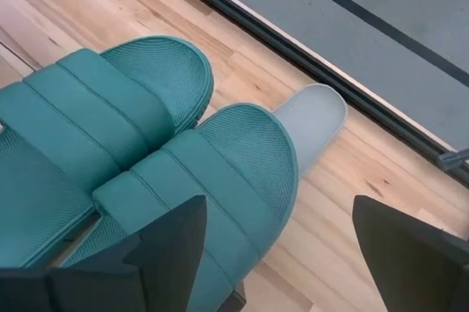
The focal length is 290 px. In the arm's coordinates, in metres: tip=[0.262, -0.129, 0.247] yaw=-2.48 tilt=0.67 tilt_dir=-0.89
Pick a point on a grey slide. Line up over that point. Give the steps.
Grey slide: pixel (311, 114)
Going straight down, the gripper lands at: (275, 221)
Gap right in the image ≈ 0.057 m
Gap up in the image ≈ 0.153 m
Image right, in the arm's axes = (cos(yaw), sin(yaw)) = (cos(-2.48), sin(-2.48)) = (-0.789, -0.614)
Image up, in the arm's axes = (-sin(yaw), cos(yaw)) = (0.614, -0.789)
Move = gap right × image right + gap up × image up = 0.057 × (-0.789, -0.614) + 0.153 × (0.614, -0.789) = (0.049, -0.156) m
New position = tip + move = (0.262, -0.129) + (0.049, -0.156) = (0.311, -0.285) m
Length of the move = √(0.049² + (-0.156)²) = 0.164 m
Lined up to begin with (within 0.02 m)? 0.164 ≥ 0.02, so no
